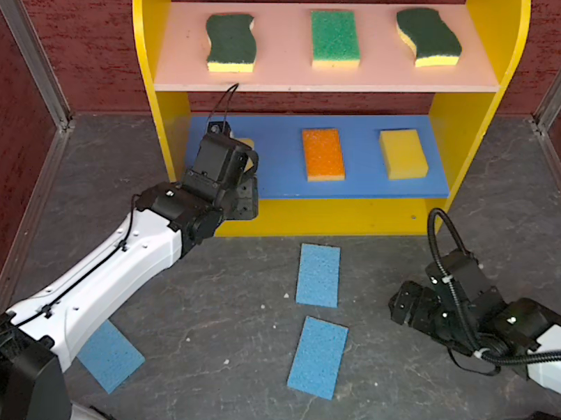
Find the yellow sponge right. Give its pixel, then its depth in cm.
(405, 157), 94.1 cm
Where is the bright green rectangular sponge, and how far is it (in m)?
(335, 44), 0.732 m
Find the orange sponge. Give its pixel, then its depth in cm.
(323, 150), 95.9 cm
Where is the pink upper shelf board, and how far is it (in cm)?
(283, 33), 77.7 cm
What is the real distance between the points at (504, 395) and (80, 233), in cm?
84.0
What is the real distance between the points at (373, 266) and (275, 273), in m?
0.191
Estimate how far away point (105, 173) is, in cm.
113.5
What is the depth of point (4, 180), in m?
1.044
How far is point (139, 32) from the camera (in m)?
0.652
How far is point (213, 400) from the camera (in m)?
0.831
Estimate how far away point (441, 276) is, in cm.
64.8
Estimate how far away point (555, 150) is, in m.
1.234
